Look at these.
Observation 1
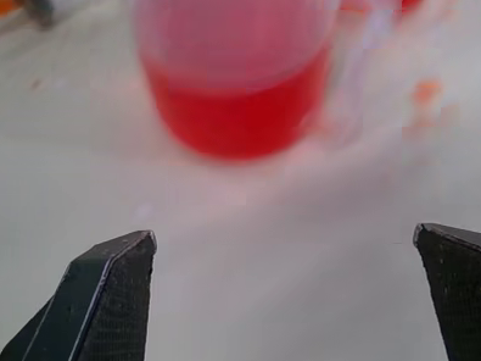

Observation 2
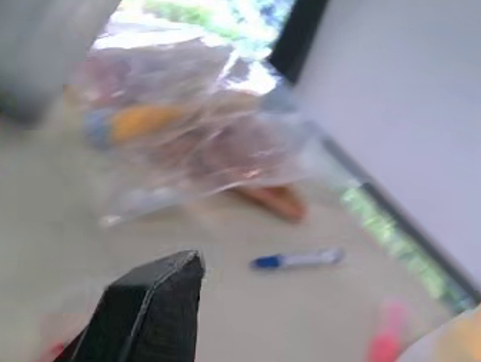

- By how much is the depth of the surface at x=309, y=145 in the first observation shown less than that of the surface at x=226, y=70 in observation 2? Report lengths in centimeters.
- 41.9cm
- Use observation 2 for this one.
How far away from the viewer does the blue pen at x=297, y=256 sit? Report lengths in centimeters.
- around 59.8cm
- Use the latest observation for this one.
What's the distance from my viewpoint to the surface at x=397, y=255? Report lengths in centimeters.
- around 75.4cm
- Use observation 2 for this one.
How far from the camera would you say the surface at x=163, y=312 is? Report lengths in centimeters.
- around 7.8cm
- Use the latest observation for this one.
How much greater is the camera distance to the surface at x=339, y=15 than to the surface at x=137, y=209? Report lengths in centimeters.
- around 38.3cm
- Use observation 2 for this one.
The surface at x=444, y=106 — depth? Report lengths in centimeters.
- around 76.9cm
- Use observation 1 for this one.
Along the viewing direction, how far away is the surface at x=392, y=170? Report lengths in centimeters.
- around 22.8cm
